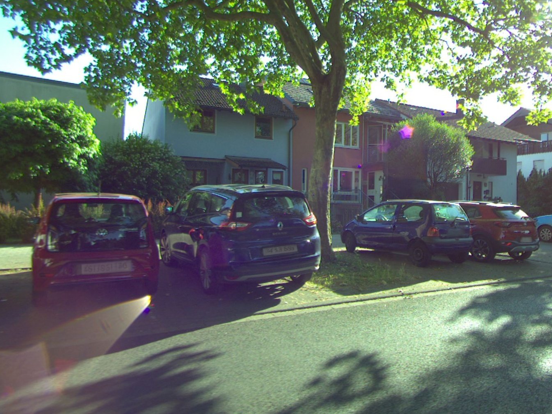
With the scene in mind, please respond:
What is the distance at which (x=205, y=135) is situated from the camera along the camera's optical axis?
21.0 metres

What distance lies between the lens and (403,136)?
2105 cm

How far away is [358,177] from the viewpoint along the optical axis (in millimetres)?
24897

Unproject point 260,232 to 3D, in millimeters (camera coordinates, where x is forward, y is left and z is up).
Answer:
(5897, 219, -357)

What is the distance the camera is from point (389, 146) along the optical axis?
21594 millimetres

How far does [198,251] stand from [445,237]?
18.4ft

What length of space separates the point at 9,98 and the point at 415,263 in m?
14.3

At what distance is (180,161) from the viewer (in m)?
22.0

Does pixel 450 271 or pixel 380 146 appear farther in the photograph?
pixel 380 146

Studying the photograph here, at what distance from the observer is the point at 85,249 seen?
555 centimetres

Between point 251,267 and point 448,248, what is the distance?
5.16 m

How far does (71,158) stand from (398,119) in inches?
620

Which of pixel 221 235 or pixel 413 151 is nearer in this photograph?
pixel 221 235

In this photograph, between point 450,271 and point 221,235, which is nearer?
point 221,235

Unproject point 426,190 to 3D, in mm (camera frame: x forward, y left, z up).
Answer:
(22392, -8509, 875)

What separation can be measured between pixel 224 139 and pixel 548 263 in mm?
15764

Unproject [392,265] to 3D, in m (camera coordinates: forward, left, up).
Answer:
(8.72, -2.55, -1.22)

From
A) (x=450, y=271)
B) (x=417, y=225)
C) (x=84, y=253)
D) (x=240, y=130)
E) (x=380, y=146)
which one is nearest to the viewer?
(x=84, y=253)

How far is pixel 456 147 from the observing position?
20.9 meters

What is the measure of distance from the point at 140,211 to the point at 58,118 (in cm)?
990

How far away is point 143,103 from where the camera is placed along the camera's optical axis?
26.0 m

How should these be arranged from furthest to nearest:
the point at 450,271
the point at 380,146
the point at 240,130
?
the point at 380,146, the point at 240,130, the point at 450,271

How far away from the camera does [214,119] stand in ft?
69.4
